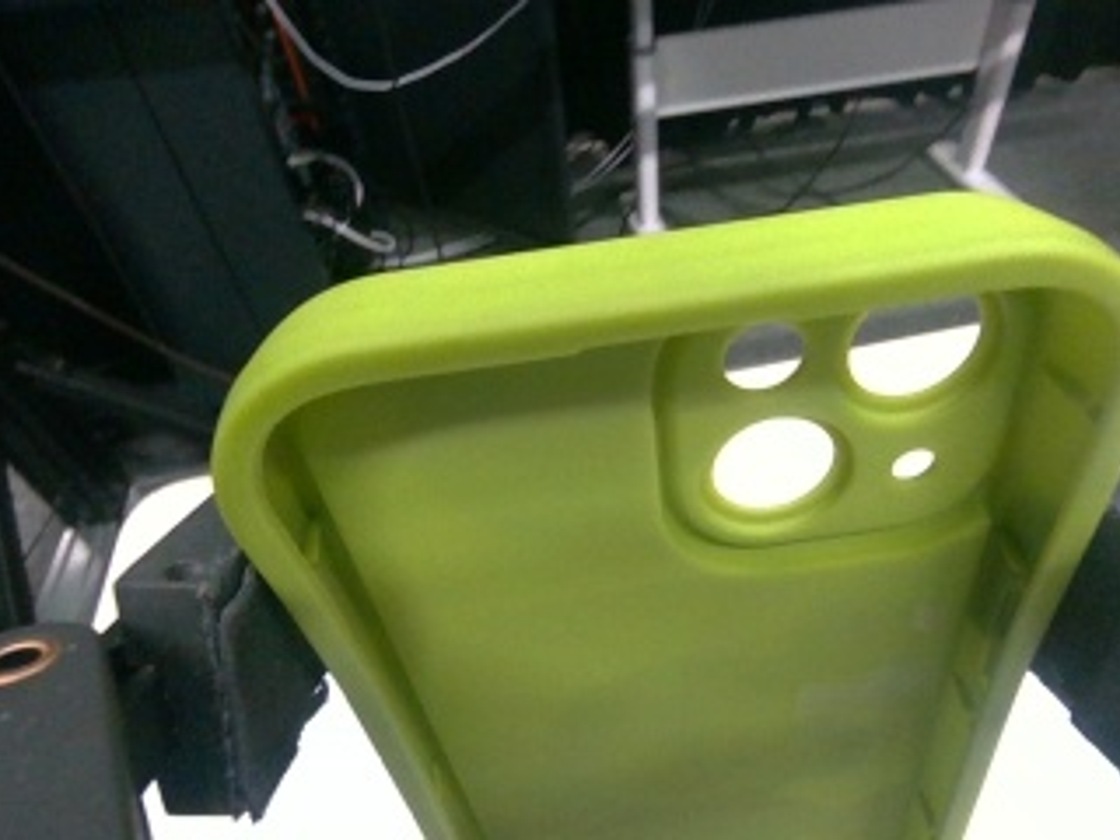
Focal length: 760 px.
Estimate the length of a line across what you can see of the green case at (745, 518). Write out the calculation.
Actual span: about 7.6 cm
Opposite edges: (229, 518), (1097, 518)
Apparent span = 1097 - 229 = 868 px
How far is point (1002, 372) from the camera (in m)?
0.071
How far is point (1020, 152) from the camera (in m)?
1.810
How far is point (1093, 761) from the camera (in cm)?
22.7
